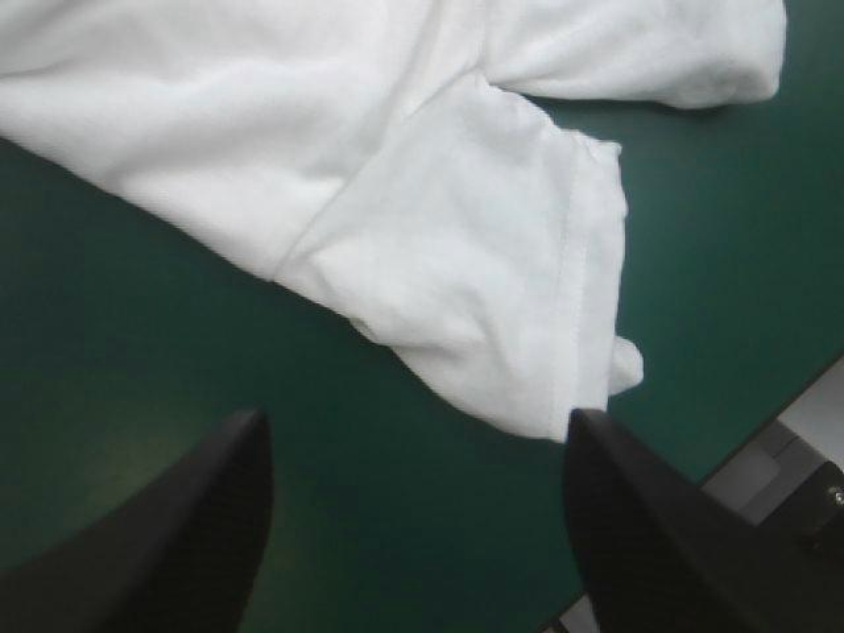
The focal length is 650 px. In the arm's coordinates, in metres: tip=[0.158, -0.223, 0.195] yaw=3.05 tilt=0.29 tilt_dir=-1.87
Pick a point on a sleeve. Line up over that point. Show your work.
Sleeve: at (488, 290)
Where the gripper would land: (402, 354)
Error right in the picture ≈ 0.029 m
Error up in the picture ≈ 0.022 m
Picture right, in the arm's axes = (cos(yaw), sin(yaw)) = (cos(3.05), sin(3.05)) = (-0.996, 0.091)
Picture up, in the arm's axes = (-sin(yaw), cos(yaw)) = (-0.091, -0.996)
Move = error right × picture right + error up × picture up = 0.029 × (-0.996, 0.091) + 0.022 × (-0.091, -0.996) = (-0.031, -0.019) m
Goal = tip + move = (0.158, -0.223) + (-0.031, -0.019) = (0.127, -0.242) m
Length of the move = √((-0.031)² + (-0.019)²) = 0.036 m
Already lined up (within 0.02 m)? 0.036 ≥ 0.02, so no
